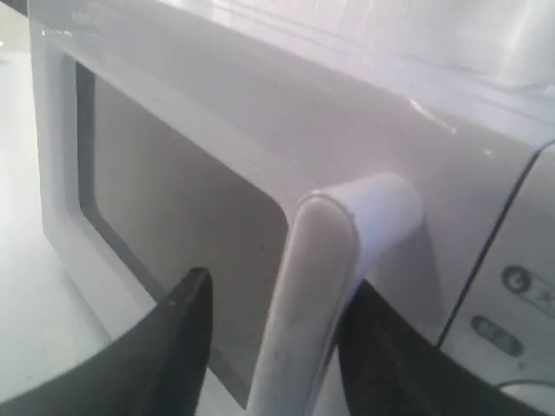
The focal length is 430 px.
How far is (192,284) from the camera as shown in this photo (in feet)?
0.342

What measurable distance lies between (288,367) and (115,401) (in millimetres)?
57

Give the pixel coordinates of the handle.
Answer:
(316, 295)

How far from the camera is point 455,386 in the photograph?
68 millimetres

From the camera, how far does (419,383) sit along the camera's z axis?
0.069 metres

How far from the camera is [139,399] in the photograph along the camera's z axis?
0.061 meters

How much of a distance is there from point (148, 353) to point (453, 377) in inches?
2.04

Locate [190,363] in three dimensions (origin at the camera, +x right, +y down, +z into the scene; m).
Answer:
(-0.019, 0.038, 0.094)

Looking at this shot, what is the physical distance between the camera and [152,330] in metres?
0.084

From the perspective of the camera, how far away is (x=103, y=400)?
6.0 centimetres

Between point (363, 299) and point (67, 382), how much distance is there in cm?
6.2

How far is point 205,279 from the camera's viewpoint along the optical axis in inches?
4.28

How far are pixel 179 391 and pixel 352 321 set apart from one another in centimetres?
4.1

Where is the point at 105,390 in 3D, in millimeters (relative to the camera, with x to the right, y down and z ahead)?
(-25, 30, 63)

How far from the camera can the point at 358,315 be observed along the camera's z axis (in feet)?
0.315
